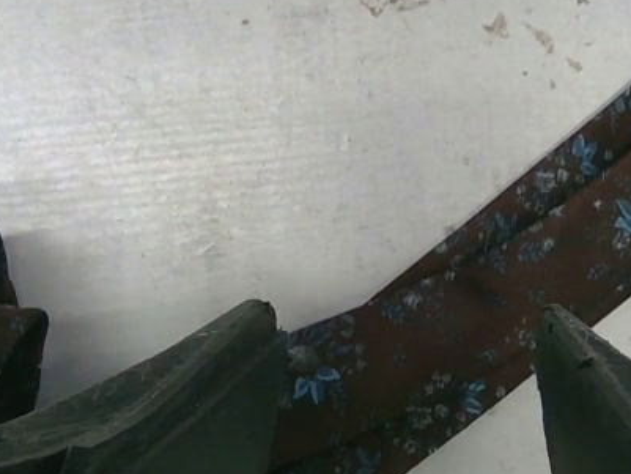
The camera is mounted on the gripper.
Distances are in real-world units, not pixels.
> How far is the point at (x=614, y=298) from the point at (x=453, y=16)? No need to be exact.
About 0.10 meters
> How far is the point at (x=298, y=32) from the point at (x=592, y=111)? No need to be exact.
About 0.10 meters
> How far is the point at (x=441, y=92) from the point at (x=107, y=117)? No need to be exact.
About 0.10 meters
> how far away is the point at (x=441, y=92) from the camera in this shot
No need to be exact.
About 0.21 meters
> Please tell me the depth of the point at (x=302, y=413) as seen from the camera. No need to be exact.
About 0.19 meters
